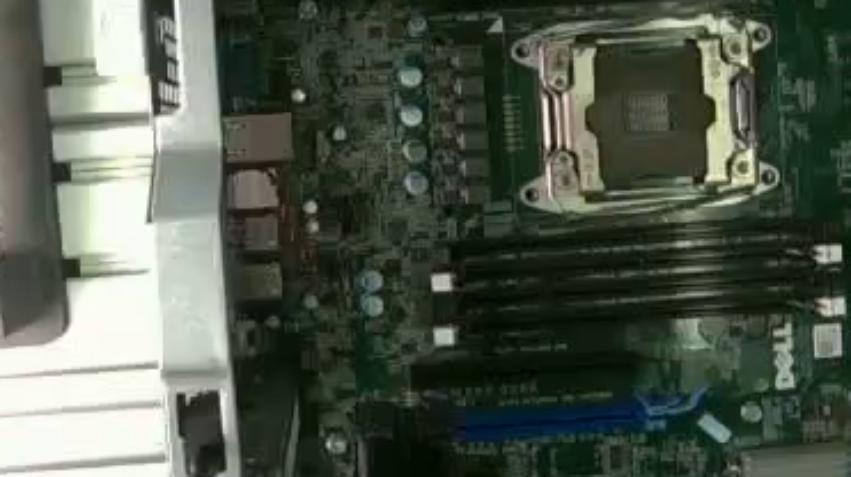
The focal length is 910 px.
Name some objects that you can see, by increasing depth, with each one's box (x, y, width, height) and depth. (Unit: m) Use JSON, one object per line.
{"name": "blue plastic part", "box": [456, 388, 250, 55], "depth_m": 0.352}
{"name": "black RAM slot", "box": [452, 218, 376, 41], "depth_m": 0.354}
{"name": "black RAM slot", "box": [456, 234, 356, 46], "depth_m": 0.355}
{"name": "black RAM slot", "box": [459, 257, 360, 55], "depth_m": 0.355}

